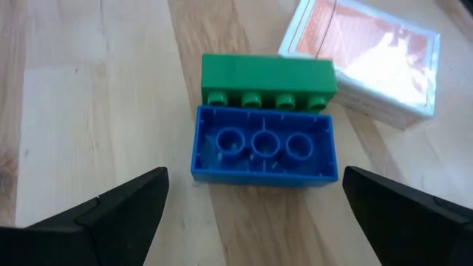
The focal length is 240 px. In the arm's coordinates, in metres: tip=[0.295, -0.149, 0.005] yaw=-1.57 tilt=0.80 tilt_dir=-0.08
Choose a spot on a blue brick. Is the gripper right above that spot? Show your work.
Blue brick: at (265, 148)
Spot straight below the gripper: (260, 177)
Error right in the picture ≈ 0.003 m
Error up in the picture ≈ 0.012 m
Picture right, in the arm's axes = (cos(yaw), sin(yaw)) = (cos(-1.57), sin(-1.57)) = (0.001, -1.000)
Picture up, in the arm's axes = (-sin(yaw), cos(yaw)) = (1.000, 0.001)
Move = error right · picture right + error up · picture up = 0.003 · (0.001, -1.000) + 0.012 · (1.000, 0.001) = (0.012, -0.003) m
Goal = tip + move = (0.295, -0.149) + (0.012, -0.003) = (0.307, -0.152) m
Distance to move = √(0.012² + (-0.003)²) = 0.012 m
Lined up (within 0.02 m)? 0.012 < 0.02, so yes
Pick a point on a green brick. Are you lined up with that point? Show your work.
Green brick: at (267, 77)
Spot straight below the gripper: (260, 177)
Error right in the picture ≈ 0.003 m
Error up in the picture ≈ 0.042 m
Picture right, in the arm's axes = (cos(yaw), sin(yaw)) = (cos(-1.57), sin(-1.57)) = (0.001, -1.000)
Picture up, in the arm's axes = (-sin(yaw), cos(yaw)) = (1.000, 0.001)
Move = error right · picture right + error up · picture up = 0.003 · (0.001, -1.000) + 0.042 · (1.000, 0.001) = (0.042, -0.003) m
Goal = tip + move = (0.295, -0.149) + (0.042, -0.003) = (0.337, -0.152) m
Distance to move = √(0.042² + (-0.003)²) = 0.042 m
Lined up (within 0.02 m)? 0.042 ≥ 0.02, so no
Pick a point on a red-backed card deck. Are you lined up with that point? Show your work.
Red-backed card deck: at (369, 62)
Spot straight below the gripper: (260, 177)
Error right in the picture ≈ 0.066 m
Error up in the picture ≈ 0.066 m
Picture right, in the arm's axes = (cos(yaw), sin(yaw)) = (cos(-1.57), sin(-1.57)) = (0.001, -1.000)
Picture up, in the arm's axes = (-sin(yaw), cos(yaw)) = (1.000, 0.001)
Move = error right · picture right + error up · picture up = 0.066 · (0.001, -1.000) + 0.066 · (1.000, 0.001) = (0.066, -0.066) m
Goal = tip + move = (0.295, -0.149) + (0.066, -0.066) = (0.361, -0.215) m
Distance to move = √(0.066² + (-0.066)²) = 0.093 m
Lined up (within 0.02 m)? 0.093 ≥ 0.02, so no
